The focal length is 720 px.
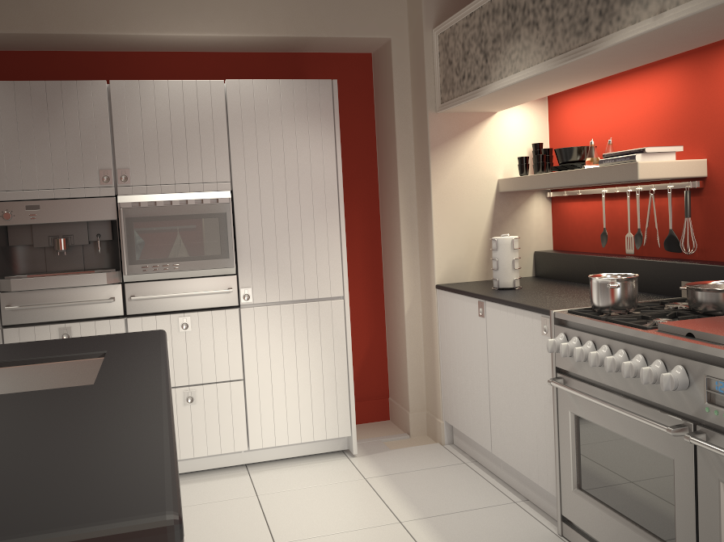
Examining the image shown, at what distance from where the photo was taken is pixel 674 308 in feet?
9.86

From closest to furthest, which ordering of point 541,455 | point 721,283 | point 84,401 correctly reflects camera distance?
point 84,401 → point 721,283 → point 541,455

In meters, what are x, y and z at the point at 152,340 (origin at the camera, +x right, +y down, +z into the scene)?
(-0.82, 0.27, 2.80)

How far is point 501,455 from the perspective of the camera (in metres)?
3.78

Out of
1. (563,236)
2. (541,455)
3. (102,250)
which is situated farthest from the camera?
(563,236)

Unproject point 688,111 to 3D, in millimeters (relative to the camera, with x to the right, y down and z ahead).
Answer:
(1552, -761, 3413)

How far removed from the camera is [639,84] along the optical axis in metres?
3.74

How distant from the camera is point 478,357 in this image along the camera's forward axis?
396 centimetres

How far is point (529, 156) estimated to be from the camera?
4590 mm

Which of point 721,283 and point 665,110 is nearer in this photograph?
point 721,283

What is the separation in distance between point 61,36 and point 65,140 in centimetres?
74

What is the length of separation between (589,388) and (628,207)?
1318 mm

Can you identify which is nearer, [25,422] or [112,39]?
[25,422]

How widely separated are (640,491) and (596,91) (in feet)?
7.67

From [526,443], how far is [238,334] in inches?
66.8

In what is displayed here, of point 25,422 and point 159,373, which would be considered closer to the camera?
point 25,422

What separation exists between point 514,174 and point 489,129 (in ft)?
1.09

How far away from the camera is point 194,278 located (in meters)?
4.04

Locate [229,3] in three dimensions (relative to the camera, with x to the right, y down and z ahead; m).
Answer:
(-0.80, -1.61, 4.27)

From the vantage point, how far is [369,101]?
5.00 m

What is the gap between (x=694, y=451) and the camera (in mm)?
2372

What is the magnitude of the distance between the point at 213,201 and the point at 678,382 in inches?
103

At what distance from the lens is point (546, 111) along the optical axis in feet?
15.1
